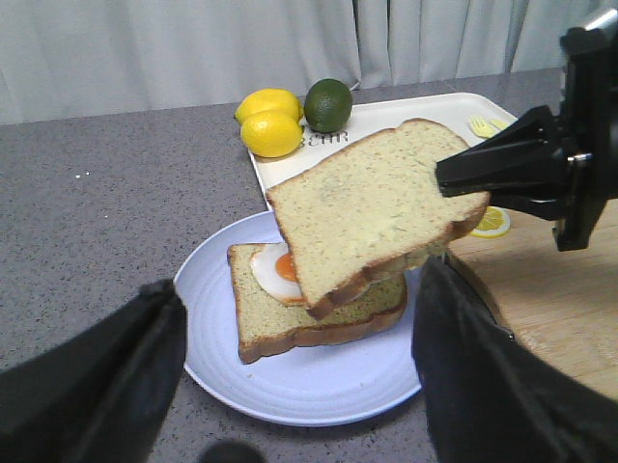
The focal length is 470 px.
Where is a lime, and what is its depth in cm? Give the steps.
Position in the image: (329, 96)
Endpoints: (328, 78), (328, 132)
Apparent size = 132 - 78 = 54 px
Physical size ~ 7.3 cm
Depth = focal length * physical size / apparent size = 470 * 7.3 / 54 = 63.5 cm
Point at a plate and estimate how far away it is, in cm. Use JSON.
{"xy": [344, 383], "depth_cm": 33.8}
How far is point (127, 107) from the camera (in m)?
0.73
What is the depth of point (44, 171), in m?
0.59
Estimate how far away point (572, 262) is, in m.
0.42
